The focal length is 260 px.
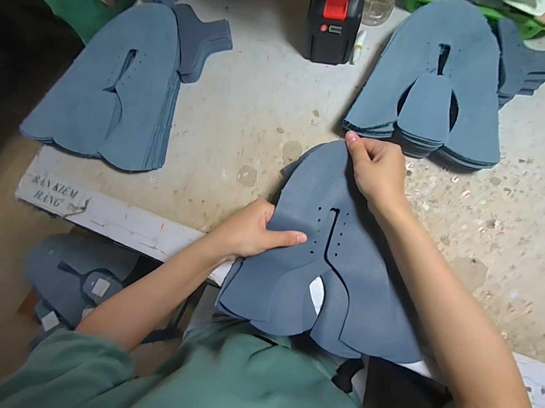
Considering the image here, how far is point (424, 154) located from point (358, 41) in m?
0.22

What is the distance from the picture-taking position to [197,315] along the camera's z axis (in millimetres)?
538

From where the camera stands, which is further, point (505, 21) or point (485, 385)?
point (505, 21)

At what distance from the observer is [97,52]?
0.43 metres

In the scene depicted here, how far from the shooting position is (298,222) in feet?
1.07

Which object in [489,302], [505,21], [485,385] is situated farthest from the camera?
[505,21]

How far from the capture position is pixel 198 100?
0.44 metres

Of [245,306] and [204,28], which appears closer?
[245,306]

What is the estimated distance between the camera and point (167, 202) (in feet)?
1.30

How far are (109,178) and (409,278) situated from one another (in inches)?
17.49

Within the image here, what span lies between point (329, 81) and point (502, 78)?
236 mm

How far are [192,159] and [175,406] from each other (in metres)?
0.31

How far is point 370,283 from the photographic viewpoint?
13.29 inches

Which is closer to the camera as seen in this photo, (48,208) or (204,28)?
(48,208)

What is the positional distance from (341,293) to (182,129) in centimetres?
34.4

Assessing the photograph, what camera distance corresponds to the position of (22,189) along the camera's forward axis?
0.41 m

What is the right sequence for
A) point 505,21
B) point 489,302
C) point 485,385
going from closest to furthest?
point 485,385
point 489,302
point 505,21

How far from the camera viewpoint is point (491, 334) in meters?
0.26

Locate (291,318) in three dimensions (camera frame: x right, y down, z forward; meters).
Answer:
(0.024, 0.146, 0.337)

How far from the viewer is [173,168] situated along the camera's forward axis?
412mm

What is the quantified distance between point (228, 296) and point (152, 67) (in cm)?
37.8

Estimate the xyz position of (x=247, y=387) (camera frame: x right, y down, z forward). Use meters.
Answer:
(-0.023, 0.172, 0.246)

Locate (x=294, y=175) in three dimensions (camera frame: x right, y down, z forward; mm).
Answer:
(27, -35, 326)
